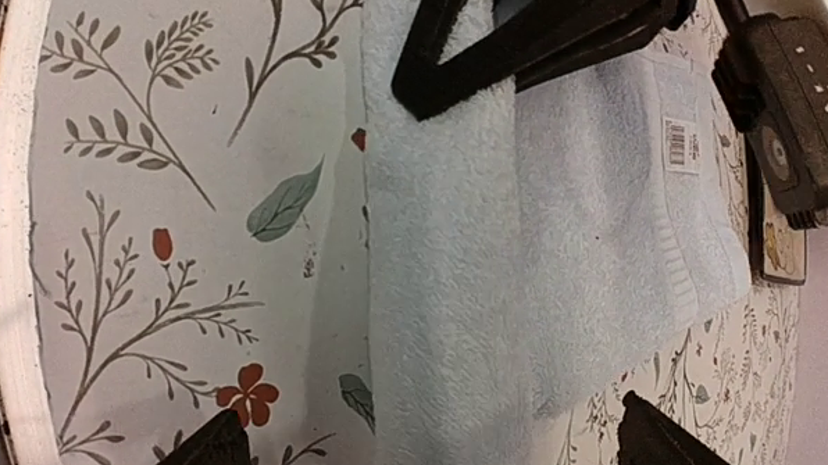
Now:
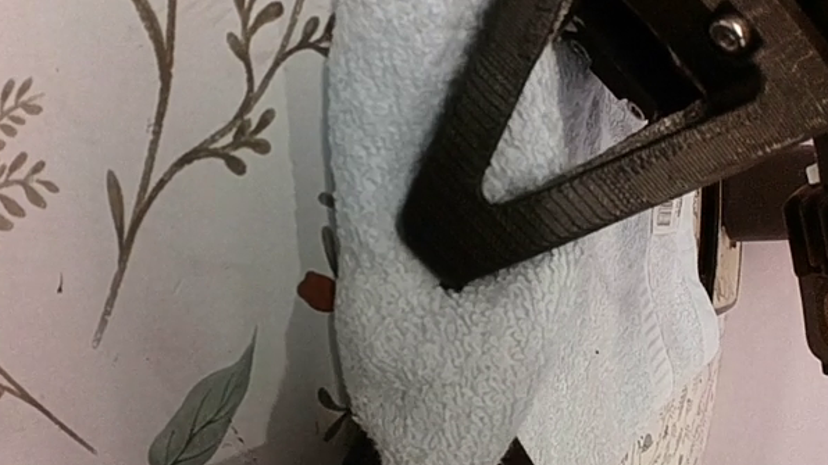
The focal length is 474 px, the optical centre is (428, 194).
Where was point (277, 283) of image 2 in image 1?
[336, 130]
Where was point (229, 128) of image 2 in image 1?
[313, 43]
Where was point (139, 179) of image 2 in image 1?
[262, 63]
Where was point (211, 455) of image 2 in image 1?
[287, 231]
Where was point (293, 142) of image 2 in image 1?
[350, 54]
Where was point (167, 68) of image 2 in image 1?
[278, 12]
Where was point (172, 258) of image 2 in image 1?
[278, 106]
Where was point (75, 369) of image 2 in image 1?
[214, 157]
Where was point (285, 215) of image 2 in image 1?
[344, 93]
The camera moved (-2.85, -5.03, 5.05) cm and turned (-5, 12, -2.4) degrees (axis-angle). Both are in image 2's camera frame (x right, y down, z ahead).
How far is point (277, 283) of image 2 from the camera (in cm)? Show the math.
Same point in image 1: (336, 130)
Lens distortion: small
Corrected for the turn = (336, 130) rotated by (5, -12, 2.4) degrees = (228, 75)
Disparity in y = 75 - 283 = -208 px
Pixels from centre = 75 - 194 = -119 px
Depth = (focal length · move down - pixels from centre · move ahead) / disparity = (474 · (-5.03) - (-119) · 5.05) / (-208) = (-2384.22 - (-600.95)) / (-208) = -1783.27 / (-208) = 8.6 cm
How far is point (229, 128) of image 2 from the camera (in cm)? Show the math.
Same point in image 1: (313, 43)
Lens distortion: too large to triangulate
Depth ≈ 7.7 cm
